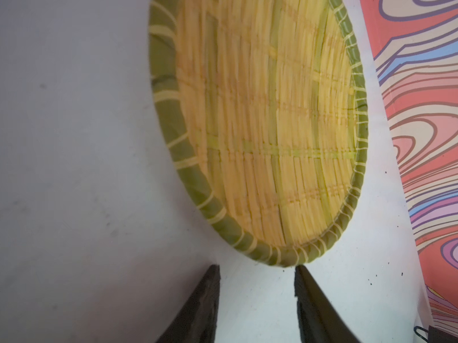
Q1. Q: how far are the fingertips from the round yellow woven-look plate seen at (x=262, y=119)?
A1. 77 mm

